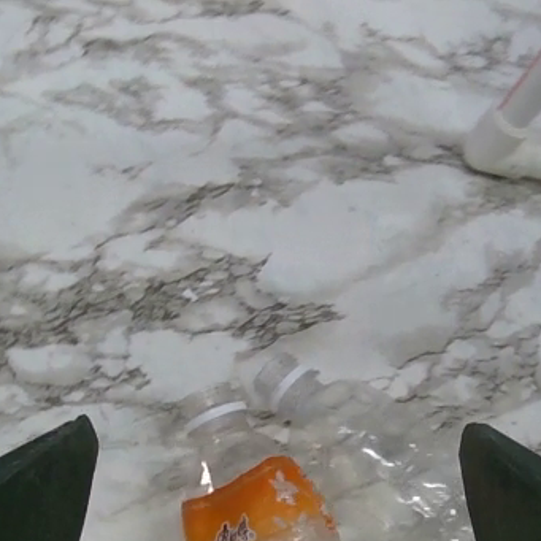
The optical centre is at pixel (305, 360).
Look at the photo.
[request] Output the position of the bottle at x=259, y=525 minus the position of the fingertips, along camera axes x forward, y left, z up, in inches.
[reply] (4.1, 0.5, -1.9)
